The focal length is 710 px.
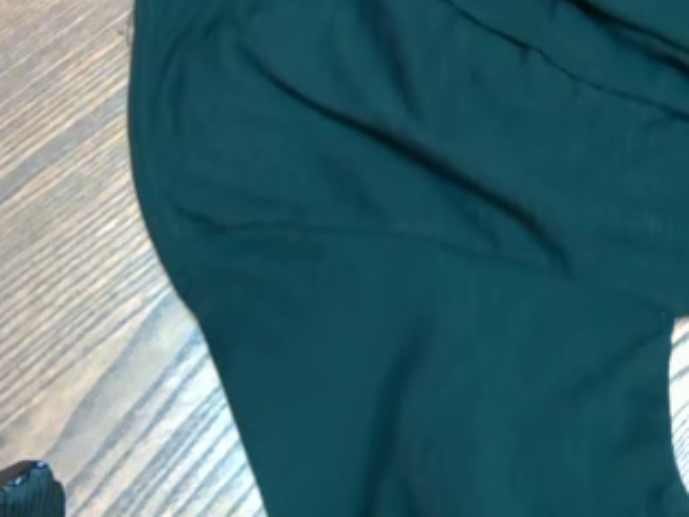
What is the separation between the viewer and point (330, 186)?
302 millimetres

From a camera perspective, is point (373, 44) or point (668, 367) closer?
point (668, 367)

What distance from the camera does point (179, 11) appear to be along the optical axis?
1.114 ft

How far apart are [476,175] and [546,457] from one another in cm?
11.7

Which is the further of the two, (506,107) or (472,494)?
(506,107)

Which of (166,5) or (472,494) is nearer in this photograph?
(472,494)

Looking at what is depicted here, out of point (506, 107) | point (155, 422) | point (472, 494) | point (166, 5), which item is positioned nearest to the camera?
point (472, 494)

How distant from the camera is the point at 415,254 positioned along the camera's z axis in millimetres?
287

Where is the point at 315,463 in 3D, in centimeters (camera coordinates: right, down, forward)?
(-1.0, 7.5, 26.3)

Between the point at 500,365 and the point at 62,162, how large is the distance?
0.206 m

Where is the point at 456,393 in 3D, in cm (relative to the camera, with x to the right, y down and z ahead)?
(4.3, 5.1, 26.6)

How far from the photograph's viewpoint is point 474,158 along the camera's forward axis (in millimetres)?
300

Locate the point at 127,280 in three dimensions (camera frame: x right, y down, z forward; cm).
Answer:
(-8.8, 0.9, 29.7)

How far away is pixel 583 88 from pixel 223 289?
0.588 feet

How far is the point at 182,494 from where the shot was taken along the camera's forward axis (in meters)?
0.265

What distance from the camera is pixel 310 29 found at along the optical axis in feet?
1.080

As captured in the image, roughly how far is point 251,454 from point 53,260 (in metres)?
0.117

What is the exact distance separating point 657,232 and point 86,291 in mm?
235

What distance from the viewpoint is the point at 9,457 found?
0.903 feet

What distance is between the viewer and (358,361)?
0.275 metres

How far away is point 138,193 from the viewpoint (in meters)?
0.310

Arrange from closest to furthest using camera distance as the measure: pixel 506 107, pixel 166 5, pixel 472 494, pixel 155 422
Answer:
pixel 472 494
pixel 155 422
pixel 506 107
pixel 166 5

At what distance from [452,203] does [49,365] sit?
0.173m
